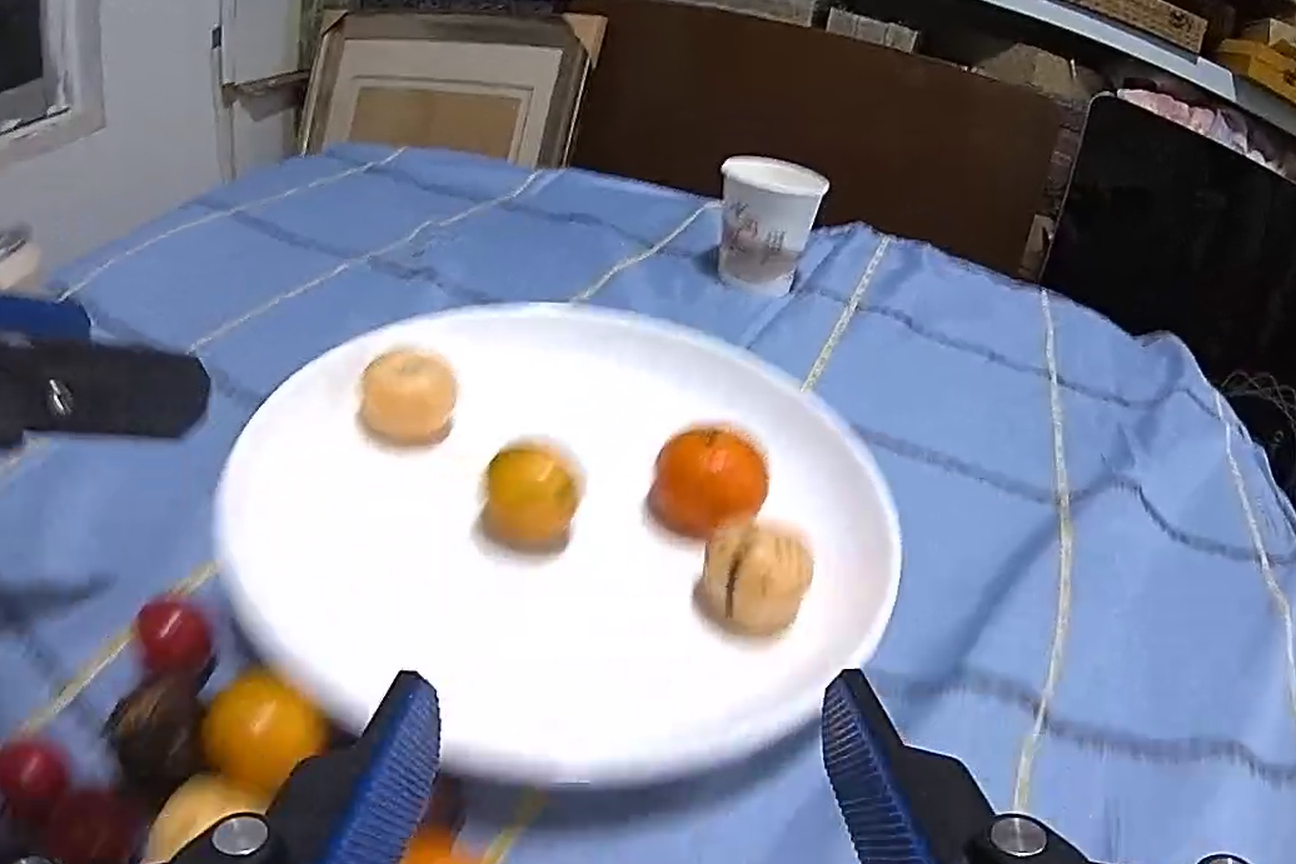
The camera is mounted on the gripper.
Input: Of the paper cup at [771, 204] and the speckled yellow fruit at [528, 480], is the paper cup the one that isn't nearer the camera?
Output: Yes
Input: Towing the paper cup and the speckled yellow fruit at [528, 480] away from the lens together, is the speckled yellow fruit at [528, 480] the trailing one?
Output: Yes
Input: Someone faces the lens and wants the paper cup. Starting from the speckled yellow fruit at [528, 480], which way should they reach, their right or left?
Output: Left
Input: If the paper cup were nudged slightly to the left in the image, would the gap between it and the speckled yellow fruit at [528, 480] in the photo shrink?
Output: Yes
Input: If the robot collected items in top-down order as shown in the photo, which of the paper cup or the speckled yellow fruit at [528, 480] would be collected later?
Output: The speckled yellow fruit
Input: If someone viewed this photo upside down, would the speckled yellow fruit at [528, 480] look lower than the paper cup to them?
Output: No
